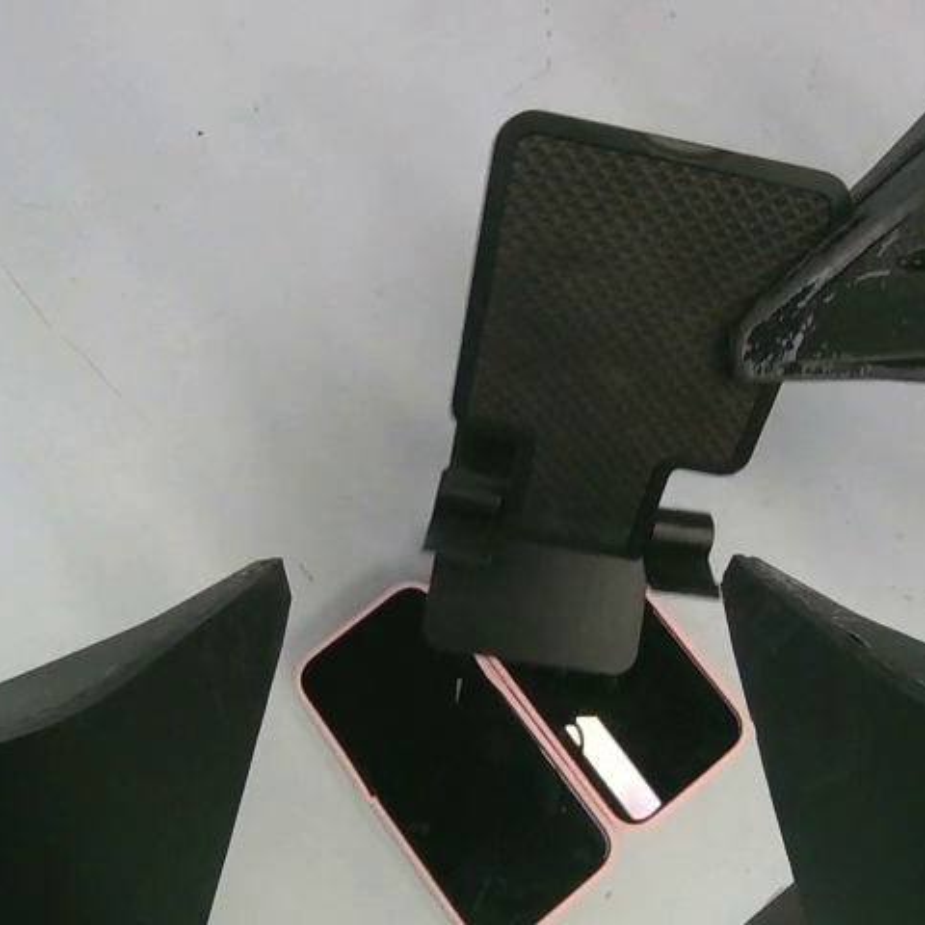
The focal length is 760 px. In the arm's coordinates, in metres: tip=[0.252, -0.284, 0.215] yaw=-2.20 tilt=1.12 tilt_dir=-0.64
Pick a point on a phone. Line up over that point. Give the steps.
Phone: pixel (449, 762)
Spot straight below the gripper: (506, 590)
Gap right in the image ≈ -0.025 m
Gap up in the image ≈ -0.064 m
Image right, in the arm's axes = (cos(yaw), sin(yaw)) = (cos(-2.20), sin(-2.20)) = (-0.589, -0.808)
Image up, in the arm's axes = (-sin(yaw), cos(yaw)) = (0.808, -0.589)
Move = gap right · image right + gap up · image up = -0.025 · (-0.589, -0.808) + (-0.064) · (0.808, -0.589) = (-0.037, 0.058) m
Goal = tip + move = (0.252, -0.284) + (-0.037, 0.058) = (0.215, -0.226) m
Length of the move = √((-0.037)² + 0.058²) = 0.069 m
Lined up already (within 0.02 m)? 0.069 ≥ 0.02, so no
